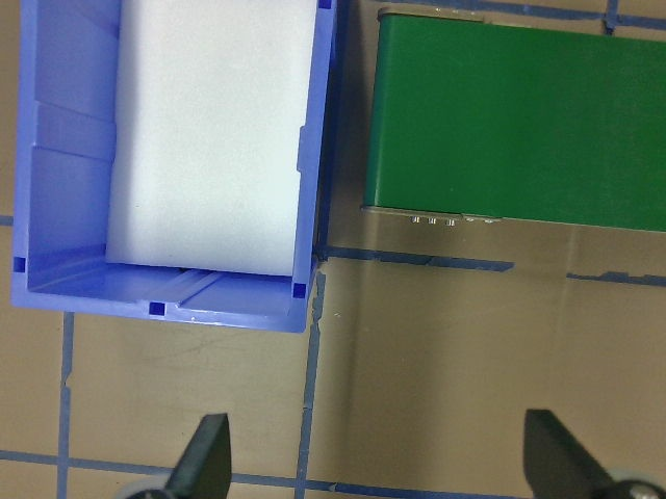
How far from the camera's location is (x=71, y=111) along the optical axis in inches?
13.99

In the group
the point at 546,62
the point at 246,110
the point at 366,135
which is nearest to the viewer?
the point at 546,62

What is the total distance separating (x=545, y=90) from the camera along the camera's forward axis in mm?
376

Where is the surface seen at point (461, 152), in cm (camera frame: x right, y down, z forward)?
(9.9, -7.8, 38.1)

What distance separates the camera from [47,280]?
0.346 meters

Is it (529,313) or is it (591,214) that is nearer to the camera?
(591,214)

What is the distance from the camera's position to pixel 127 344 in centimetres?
47.5

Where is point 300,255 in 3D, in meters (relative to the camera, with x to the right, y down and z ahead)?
(-0.025, 0.003, 0.325)

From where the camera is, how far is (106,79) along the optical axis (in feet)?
1.311

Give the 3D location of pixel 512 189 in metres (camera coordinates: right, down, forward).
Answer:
(0.140, -0.048, 0.383)

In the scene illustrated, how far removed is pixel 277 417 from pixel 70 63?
35.7 cm

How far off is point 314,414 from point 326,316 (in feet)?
0.329

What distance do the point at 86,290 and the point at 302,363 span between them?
21.1cm

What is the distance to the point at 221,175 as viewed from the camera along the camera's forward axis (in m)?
0.423

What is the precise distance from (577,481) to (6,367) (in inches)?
21.17

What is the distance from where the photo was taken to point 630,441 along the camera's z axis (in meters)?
0.479

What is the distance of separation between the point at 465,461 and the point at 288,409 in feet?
0.607

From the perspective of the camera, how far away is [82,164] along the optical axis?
1.235ft

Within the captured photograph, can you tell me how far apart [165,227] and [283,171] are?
0.116 metres

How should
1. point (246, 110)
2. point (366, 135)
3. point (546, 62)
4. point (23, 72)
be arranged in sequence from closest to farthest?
point (23, 72) < point (546, 62) < point (246, 110) < point (366, 135)

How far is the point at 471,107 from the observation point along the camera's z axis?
37.8cm

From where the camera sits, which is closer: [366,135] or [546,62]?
[546,62]

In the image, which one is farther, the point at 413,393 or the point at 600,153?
the point at 413,393
